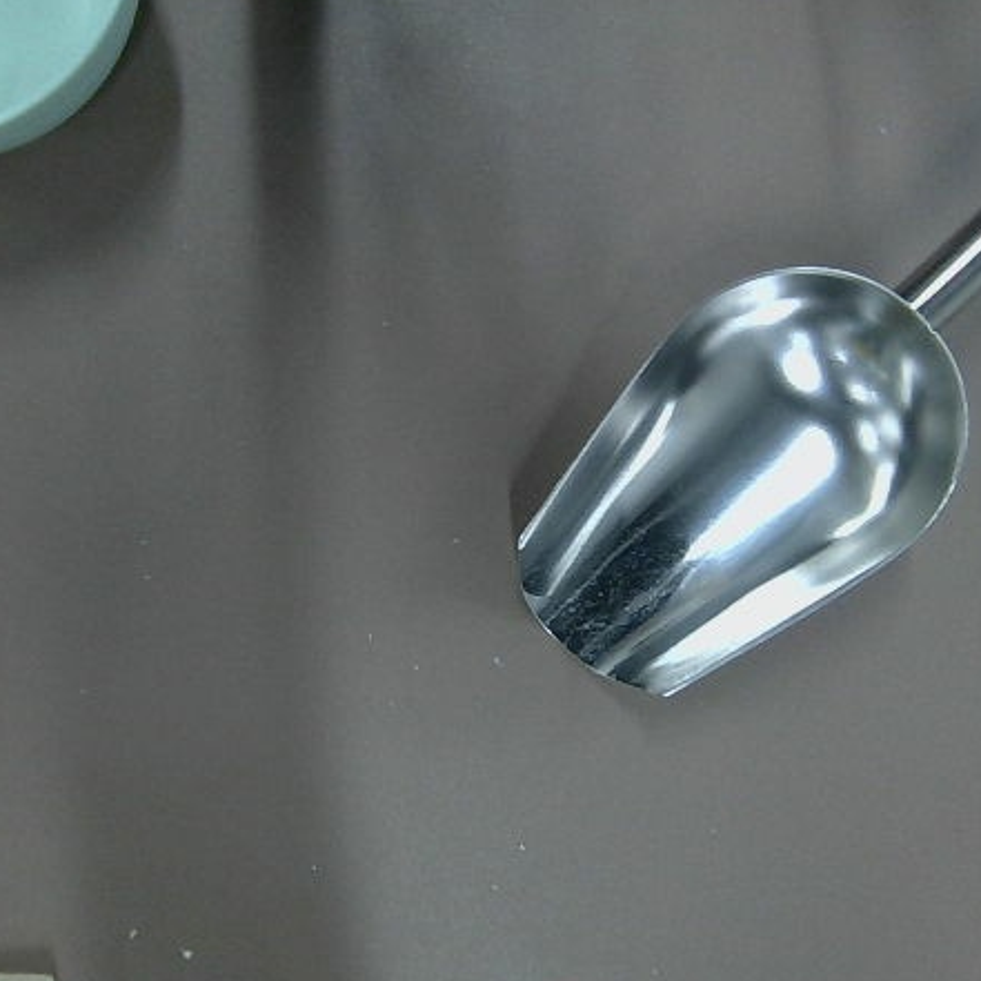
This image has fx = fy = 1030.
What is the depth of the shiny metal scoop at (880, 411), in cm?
31.3
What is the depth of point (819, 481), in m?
0.329
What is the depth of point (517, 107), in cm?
35.2
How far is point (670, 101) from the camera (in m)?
0.352
